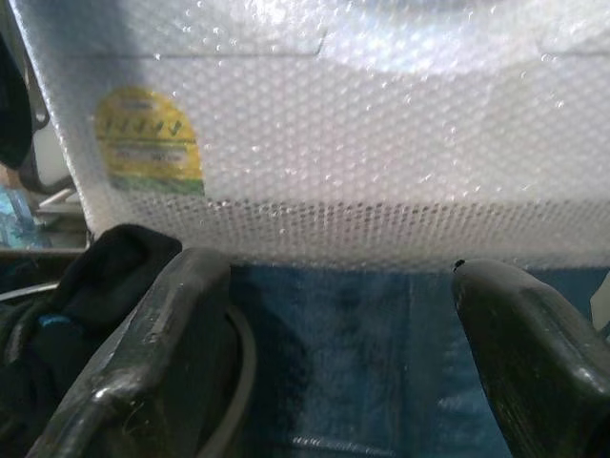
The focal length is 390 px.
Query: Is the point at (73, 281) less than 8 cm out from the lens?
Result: No.
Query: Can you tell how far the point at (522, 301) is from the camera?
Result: 7.2 cm.
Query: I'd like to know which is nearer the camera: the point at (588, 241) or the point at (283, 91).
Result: The point at (283, 91).
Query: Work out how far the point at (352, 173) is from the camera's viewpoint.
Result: 28.4 cm.
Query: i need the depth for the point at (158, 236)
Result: 23.4 cm.
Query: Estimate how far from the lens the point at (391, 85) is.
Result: 25.3 cm.
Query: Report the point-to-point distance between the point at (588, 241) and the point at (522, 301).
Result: 31.3 cm.
